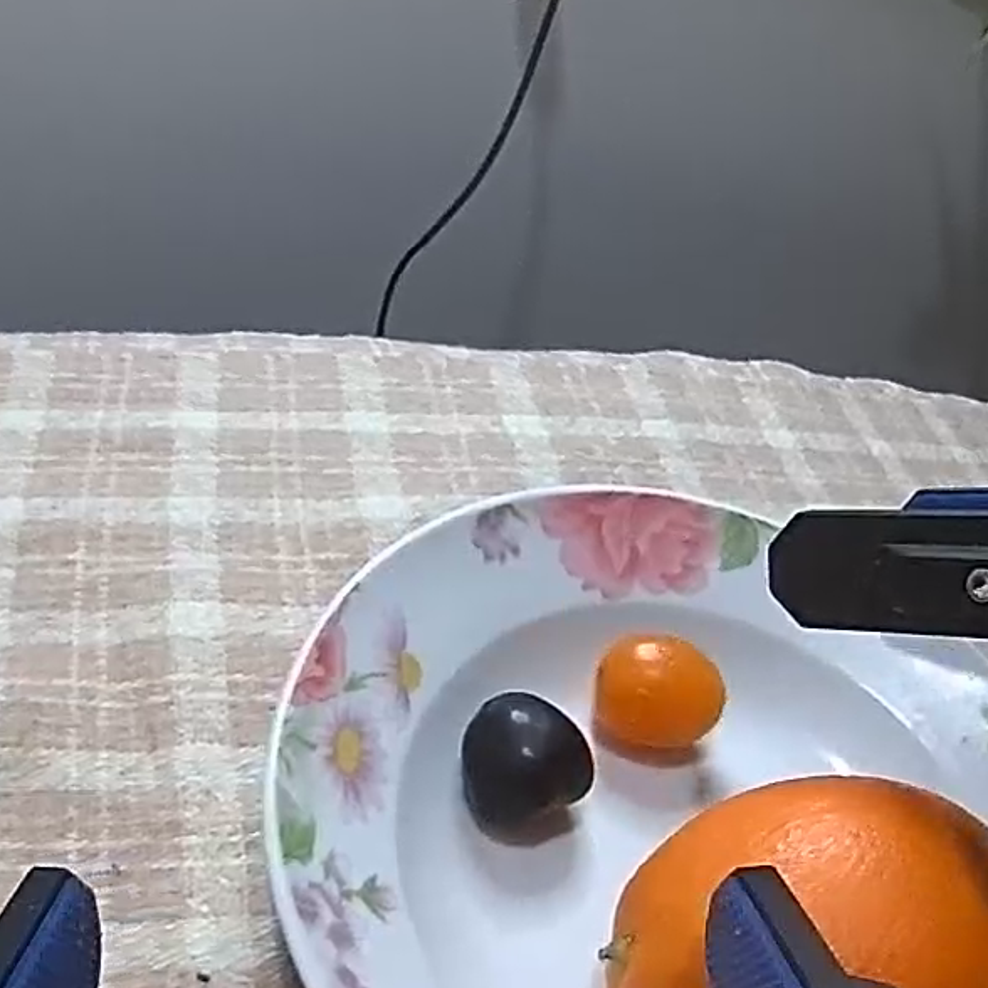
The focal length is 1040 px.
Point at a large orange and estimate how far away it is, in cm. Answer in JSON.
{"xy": [913, 893], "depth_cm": 13.0}
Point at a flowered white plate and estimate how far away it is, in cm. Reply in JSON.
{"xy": [446, 953], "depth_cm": 17.1}
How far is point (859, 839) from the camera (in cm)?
13.8
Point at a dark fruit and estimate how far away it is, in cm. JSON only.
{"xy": [521, 750], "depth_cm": 19.3}
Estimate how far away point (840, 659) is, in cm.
23.2
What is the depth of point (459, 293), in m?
0.497
